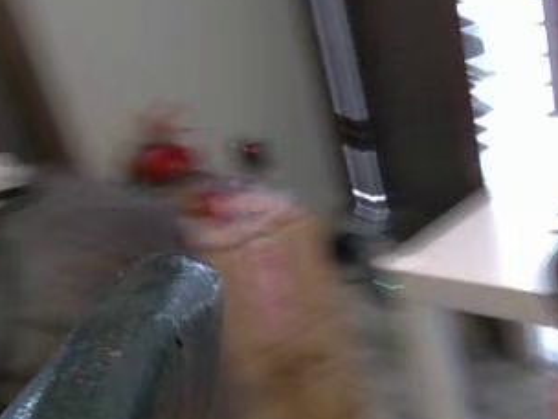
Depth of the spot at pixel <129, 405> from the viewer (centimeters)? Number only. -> 6.4
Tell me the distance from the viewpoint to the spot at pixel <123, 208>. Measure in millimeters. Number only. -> 881
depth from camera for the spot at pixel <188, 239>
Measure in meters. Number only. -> 0.869
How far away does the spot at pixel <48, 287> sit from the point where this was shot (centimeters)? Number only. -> 80.7
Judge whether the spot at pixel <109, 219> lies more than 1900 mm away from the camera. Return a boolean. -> false
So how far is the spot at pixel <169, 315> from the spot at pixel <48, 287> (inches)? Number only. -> 30.2
